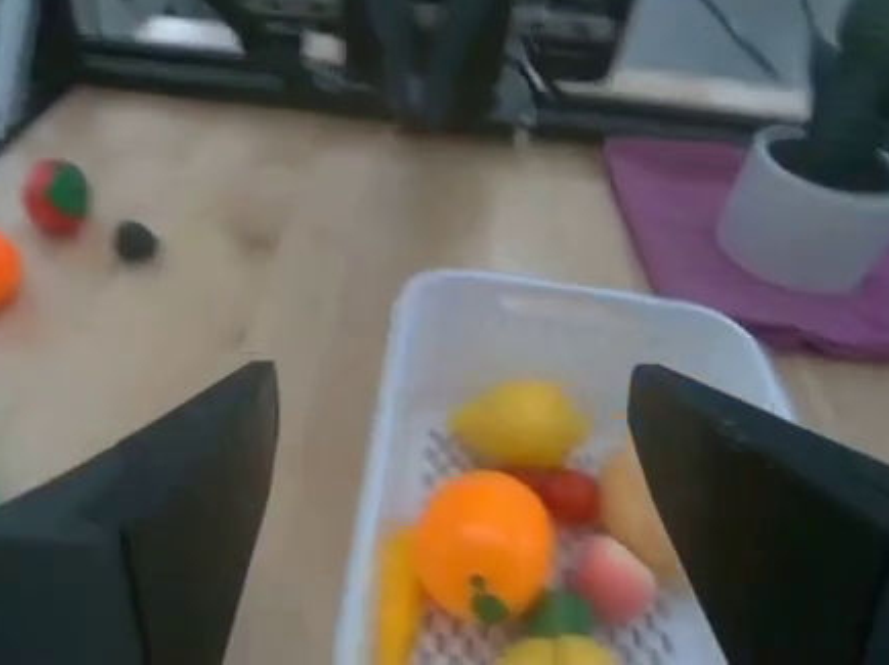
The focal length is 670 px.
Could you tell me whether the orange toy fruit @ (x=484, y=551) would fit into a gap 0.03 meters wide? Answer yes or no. no
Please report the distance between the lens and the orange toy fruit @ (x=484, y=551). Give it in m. 0.241 meters
